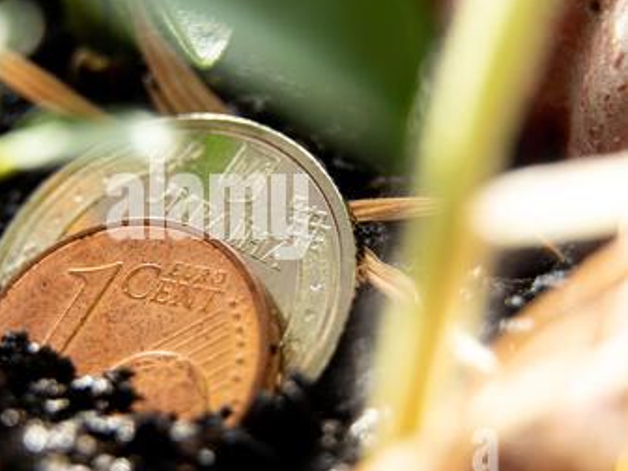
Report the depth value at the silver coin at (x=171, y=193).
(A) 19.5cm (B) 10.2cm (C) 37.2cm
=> B
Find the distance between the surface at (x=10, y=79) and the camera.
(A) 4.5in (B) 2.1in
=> A
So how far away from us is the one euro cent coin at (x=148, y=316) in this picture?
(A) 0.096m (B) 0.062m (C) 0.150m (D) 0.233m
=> A
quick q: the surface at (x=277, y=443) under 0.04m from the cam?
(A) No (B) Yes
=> A
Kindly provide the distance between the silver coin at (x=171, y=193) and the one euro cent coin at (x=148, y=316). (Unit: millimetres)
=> 9mm
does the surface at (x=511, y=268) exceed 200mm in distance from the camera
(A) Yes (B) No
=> B
